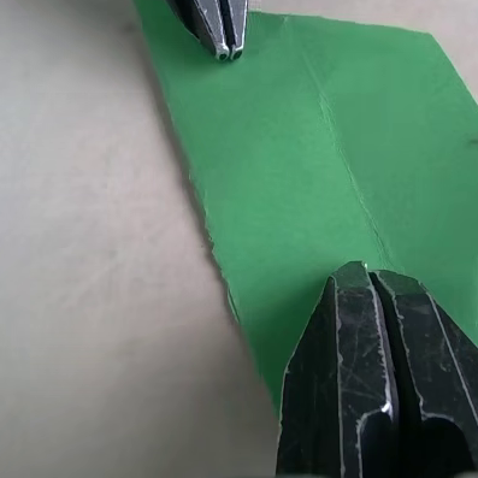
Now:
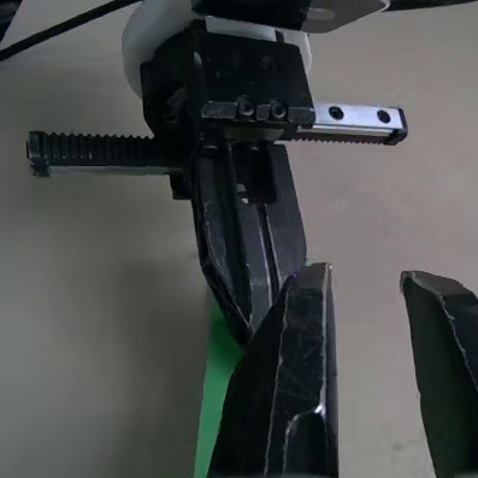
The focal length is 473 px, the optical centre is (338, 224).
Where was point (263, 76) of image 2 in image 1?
out of view
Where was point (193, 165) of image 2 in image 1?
moved
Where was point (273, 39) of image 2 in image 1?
out of view
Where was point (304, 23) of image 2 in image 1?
out of view
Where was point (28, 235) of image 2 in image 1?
out of view
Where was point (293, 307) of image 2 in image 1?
on the gripper
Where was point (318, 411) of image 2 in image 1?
on the gripper
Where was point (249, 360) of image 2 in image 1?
on the gripper
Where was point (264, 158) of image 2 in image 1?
out of view
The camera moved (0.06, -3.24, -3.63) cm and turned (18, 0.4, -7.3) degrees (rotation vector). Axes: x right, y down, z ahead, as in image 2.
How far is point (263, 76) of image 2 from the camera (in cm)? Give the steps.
Same point in image 1: out of view, so can't triangulate
Depth by eye ≈ 13.9 cm
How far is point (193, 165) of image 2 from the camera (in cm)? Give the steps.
Same point in image 1: it moved, so can't triangulate
Depth by eye ≈ 14.3 cm
